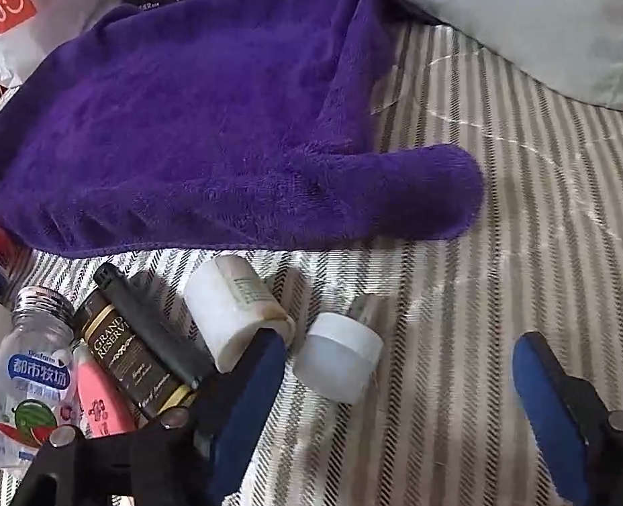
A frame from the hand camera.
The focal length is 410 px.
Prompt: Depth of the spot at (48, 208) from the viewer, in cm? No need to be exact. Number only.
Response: 17

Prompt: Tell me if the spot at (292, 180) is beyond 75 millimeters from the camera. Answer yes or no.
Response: yes

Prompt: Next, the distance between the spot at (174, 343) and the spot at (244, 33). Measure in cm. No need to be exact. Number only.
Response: 24

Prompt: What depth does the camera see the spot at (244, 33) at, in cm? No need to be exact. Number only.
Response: 27

